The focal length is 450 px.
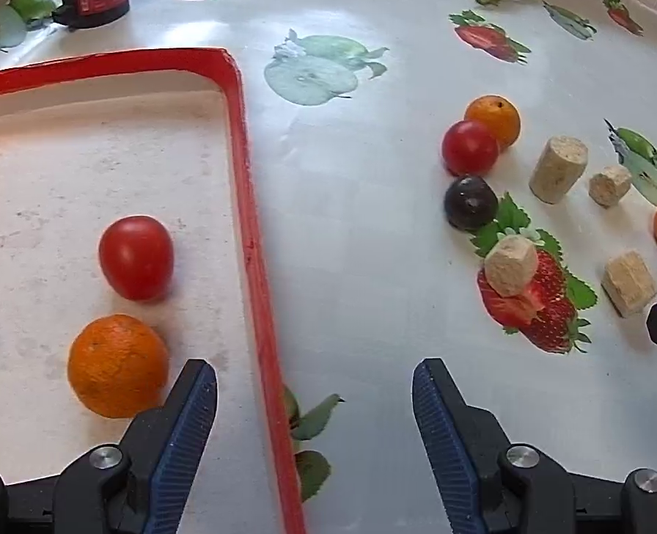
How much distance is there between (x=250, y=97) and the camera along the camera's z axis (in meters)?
0.257

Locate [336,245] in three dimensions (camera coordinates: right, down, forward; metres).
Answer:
(0.004, -0.010, 0.208)

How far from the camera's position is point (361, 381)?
17.5cm

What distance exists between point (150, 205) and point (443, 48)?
0.260 metres

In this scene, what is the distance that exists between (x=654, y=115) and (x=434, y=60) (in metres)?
0.252

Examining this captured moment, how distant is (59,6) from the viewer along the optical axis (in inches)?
10.50

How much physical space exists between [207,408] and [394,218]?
0.142 m

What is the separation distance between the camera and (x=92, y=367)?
0.129 meters

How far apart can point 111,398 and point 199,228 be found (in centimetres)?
9.2

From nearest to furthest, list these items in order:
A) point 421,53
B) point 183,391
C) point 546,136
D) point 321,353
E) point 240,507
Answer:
point 183,391 < point 240,507 < point 321,353 < point 546,136 < point 421,53

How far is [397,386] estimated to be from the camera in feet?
0.578

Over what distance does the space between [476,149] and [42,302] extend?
22.5 cm

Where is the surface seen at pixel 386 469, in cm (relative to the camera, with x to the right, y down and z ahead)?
(2.2, 7.6, 15.8)

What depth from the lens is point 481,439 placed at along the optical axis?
3.33 inches

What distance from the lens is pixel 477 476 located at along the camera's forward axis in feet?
0.244

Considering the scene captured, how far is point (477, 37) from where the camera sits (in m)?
0.348

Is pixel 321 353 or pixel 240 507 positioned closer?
pixel 240 507

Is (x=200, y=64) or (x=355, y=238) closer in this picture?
(x=355, y=238)

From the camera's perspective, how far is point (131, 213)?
0.645 ft

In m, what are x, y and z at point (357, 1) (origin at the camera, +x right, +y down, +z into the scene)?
(0.028, -0.236, 0.352)

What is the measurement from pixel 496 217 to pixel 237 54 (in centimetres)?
20.0

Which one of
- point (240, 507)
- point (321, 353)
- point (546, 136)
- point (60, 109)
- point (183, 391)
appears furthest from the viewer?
point (546, 136)

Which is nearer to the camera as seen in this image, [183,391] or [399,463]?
[183,391]
